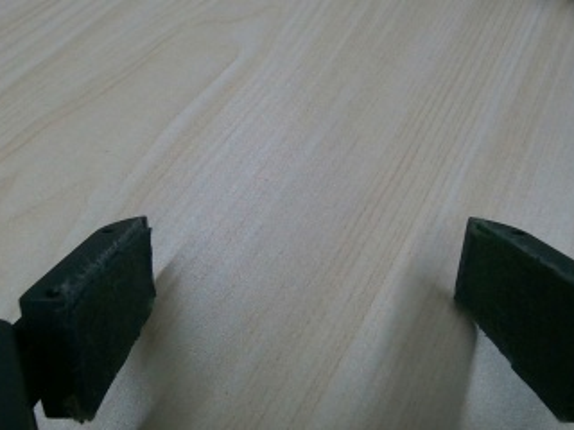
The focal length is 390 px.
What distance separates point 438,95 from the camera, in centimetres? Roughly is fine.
14
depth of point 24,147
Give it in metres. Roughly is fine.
0.12
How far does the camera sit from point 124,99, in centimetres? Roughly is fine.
13
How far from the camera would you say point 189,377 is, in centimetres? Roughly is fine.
9
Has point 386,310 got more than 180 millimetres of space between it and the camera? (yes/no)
No
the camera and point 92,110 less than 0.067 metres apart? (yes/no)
No
